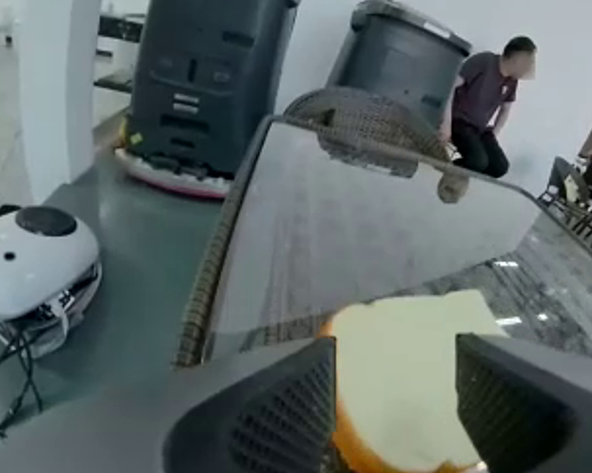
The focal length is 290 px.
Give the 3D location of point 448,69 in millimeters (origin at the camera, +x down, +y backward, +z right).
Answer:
(-788, -1110, 679)

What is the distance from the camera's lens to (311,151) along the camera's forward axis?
427 mm

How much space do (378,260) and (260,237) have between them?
0.112 m

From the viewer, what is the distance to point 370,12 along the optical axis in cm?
102.9

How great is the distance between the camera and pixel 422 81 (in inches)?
44.31

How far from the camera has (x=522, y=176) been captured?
7.593ft

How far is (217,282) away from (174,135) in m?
1.187

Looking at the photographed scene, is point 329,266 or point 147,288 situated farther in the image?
point 147,288

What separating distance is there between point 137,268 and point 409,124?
1.095 metres

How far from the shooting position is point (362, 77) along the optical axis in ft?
3.828

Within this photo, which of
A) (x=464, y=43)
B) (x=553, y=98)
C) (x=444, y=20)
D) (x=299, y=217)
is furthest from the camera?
(x=553, y=98)

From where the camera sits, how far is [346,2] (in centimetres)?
152.0

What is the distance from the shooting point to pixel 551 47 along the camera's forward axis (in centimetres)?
153.8

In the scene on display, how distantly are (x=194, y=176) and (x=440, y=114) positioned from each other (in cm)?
120.5

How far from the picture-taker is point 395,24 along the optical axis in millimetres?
996

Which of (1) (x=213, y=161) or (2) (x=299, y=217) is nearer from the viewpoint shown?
(2) (x=299, y=217)

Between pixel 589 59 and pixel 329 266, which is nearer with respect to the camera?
pixel 329 266

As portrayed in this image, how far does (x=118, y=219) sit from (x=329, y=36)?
158.9 cm

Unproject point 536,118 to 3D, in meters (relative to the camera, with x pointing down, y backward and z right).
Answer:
(-1.064, -1.944, 2.139)

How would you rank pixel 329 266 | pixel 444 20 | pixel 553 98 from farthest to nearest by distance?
pixel 553 98
pixel 444 20
pixel 329 266

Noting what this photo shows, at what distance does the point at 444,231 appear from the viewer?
34.7cm

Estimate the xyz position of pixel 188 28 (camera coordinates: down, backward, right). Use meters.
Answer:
(-0.745, -0.966, -0.446)

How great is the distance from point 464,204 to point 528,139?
8.581 feet
